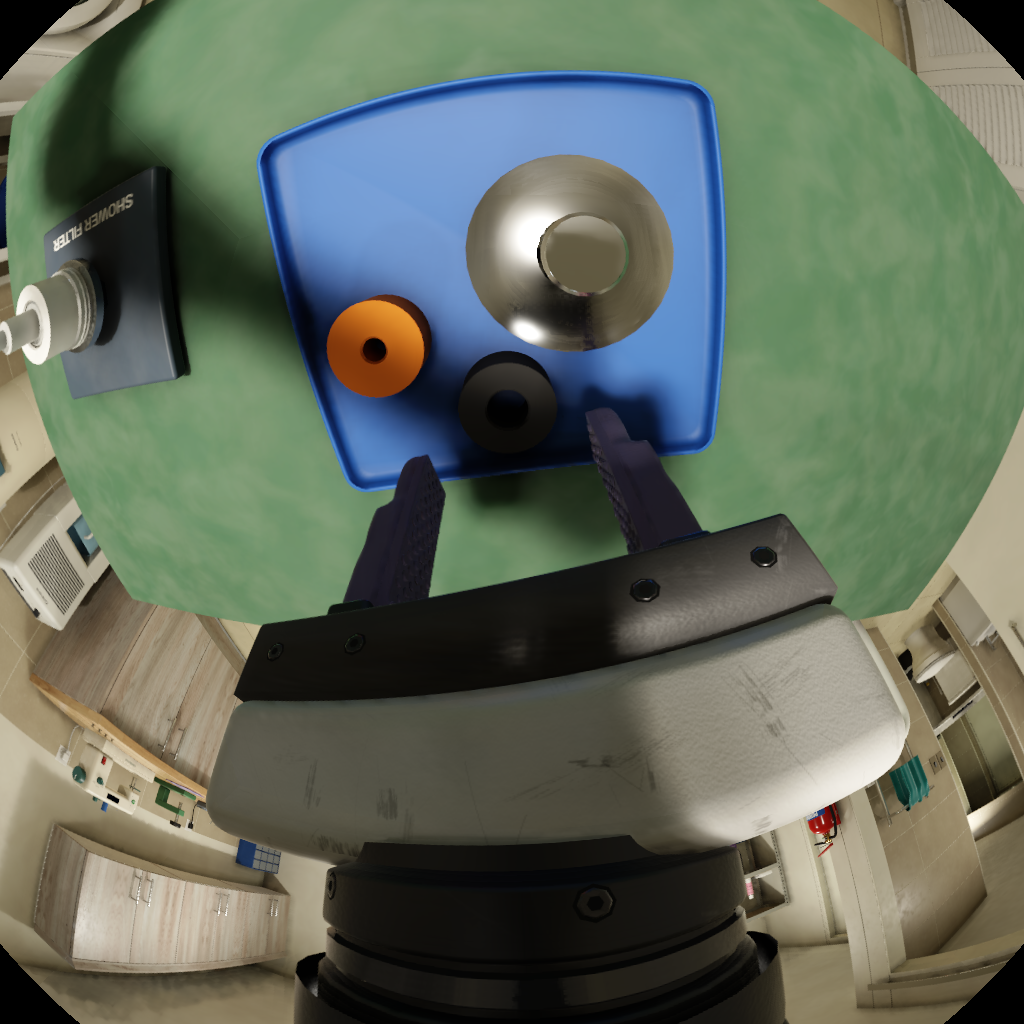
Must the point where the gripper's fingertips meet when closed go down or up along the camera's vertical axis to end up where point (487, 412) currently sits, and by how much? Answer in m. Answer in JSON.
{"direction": "up", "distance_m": 0.024}

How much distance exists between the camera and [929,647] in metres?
2.006

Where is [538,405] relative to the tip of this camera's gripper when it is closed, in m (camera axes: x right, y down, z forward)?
(0.012, -0.027, 0.029)

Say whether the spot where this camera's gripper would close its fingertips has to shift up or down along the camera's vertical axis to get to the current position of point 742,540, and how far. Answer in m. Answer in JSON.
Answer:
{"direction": "down", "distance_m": 0.027}

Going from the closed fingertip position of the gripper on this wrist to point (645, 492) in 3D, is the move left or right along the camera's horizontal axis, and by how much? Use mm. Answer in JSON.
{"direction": "right", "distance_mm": 33}

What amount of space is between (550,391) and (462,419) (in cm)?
4.3

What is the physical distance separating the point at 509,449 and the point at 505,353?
4.7 cm

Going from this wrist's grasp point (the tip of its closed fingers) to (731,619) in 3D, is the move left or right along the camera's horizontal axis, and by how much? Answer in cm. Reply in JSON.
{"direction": "right", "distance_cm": 3.1}

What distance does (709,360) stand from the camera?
0.607 ft

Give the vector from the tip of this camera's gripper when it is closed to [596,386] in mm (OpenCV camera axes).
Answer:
(43, -42, 46)

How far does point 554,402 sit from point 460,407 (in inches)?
1.70

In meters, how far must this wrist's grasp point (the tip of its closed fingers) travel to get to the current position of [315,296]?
0.128

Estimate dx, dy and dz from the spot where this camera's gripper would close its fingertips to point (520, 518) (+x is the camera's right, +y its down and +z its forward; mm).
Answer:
(5, 26, 101)

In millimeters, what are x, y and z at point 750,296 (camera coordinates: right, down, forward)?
(126, -114, 167)

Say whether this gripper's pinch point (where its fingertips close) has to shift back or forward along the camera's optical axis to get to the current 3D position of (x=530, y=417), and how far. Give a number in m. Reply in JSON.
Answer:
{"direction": "forward", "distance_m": 0.033}

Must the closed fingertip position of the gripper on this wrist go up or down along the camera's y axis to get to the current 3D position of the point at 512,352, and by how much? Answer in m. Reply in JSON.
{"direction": "up", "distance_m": 0.055}

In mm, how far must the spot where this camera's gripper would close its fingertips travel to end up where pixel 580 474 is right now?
92

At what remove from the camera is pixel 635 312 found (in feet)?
0.316

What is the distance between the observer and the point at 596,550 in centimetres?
27.1

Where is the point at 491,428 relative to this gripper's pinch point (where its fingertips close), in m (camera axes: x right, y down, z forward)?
(-0.010, -0.017, 0.036)
